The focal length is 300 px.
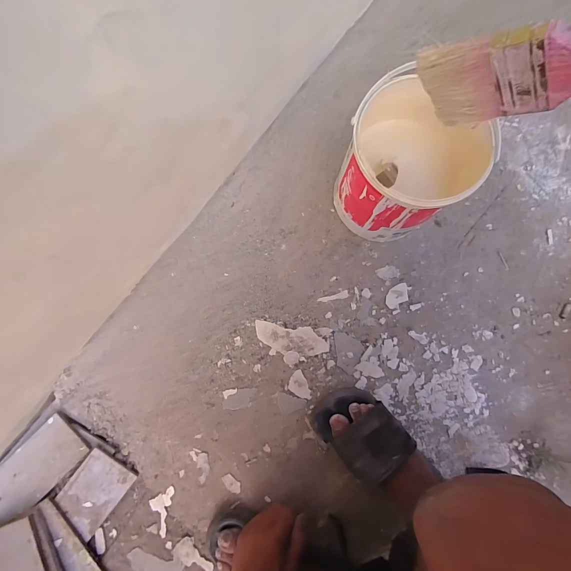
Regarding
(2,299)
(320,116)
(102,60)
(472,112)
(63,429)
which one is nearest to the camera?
(472,112)

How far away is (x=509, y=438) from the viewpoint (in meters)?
0.542

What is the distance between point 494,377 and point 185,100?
65.3 centimetres

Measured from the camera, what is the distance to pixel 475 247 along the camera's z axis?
0.563 meters

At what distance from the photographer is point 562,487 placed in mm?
525

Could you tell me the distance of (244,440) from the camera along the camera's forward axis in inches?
20.12

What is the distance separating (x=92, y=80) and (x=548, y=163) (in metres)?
0.753

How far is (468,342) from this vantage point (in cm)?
54.3

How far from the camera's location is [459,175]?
456 millimetres

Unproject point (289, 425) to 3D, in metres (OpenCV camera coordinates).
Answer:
(0.006, 0.241, 0.520)

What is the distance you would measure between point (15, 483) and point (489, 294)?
2.898ft

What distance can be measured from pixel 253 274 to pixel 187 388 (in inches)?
9.01

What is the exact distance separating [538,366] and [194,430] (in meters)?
0.633

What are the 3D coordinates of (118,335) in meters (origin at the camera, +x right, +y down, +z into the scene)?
(-0.289, 0.086, 0.526)

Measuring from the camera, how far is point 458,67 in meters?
0.195

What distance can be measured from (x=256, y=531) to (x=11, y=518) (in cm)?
40.4

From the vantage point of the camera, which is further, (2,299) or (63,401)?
(63,401)

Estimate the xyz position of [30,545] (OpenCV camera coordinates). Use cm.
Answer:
(-39.7, 40.4, 47.1)

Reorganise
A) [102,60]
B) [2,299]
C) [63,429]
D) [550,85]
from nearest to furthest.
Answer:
[550,85] → [102,60] → [2,299] → [63,429]

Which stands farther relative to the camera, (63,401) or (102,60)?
(63,401)

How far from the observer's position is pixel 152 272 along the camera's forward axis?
54.4cm

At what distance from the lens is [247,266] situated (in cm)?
55.6
